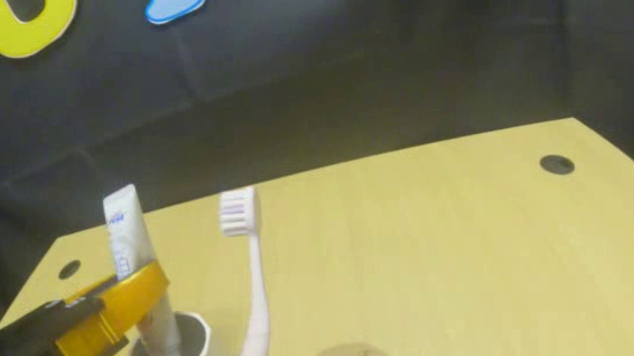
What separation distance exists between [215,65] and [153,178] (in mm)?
285

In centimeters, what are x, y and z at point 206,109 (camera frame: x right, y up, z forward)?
(-18.2, 13.8, 60.8)

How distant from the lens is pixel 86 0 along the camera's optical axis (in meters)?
0.502

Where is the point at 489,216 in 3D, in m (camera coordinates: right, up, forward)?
(0.221, -0.046, 0.437)

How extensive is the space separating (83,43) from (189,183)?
1.228ft

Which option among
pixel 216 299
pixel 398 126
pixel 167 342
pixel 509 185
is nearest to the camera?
pixel 167 342

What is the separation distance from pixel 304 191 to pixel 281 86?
197 mm

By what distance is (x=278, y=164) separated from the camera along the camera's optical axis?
661 mm

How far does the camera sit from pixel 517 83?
541 mm

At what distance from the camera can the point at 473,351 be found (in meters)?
0.272

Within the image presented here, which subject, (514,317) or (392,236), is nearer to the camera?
(514,317)

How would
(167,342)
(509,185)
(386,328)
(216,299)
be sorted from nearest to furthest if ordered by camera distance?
(167,342) < (386,328) < (216,299) < (509,185)

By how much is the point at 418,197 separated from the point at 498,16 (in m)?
0.353

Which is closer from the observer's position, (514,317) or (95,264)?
(514,317)

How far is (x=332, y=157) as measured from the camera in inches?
25.51

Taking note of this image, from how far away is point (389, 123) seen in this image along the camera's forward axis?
23.79 inches

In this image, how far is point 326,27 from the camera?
52.3 centimetres

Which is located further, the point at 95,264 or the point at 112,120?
the point at 112,120

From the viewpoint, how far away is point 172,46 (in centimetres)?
55.3

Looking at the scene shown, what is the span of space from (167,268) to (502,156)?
0.555 metres

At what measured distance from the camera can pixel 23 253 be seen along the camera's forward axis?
0.760m

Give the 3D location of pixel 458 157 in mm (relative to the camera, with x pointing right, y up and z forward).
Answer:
(232, 44, 581)

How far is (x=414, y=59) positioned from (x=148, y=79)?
43.7 cm
